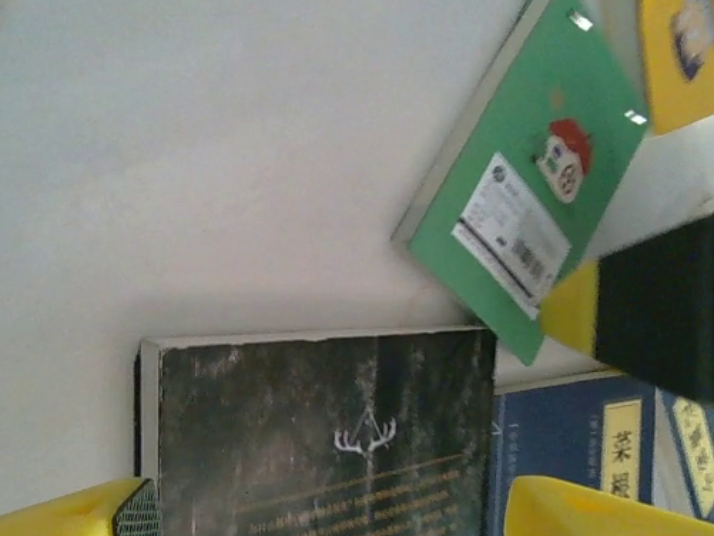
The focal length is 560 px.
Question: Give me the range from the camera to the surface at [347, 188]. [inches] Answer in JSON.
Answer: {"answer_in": 8.2}

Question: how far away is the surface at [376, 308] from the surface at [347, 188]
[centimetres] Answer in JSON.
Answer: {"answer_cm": 4.7}

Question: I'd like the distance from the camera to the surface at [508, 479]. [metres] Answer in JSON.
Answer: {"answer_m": 0.254}

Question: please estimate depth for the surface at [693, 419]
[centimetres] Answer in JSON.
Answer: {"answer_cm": 35.1}

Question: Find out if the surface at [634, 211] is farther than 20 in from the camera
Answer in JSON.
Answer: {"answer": false}

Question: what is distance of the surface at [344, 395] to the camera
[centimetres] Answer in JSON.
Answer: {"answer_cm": 19.1}

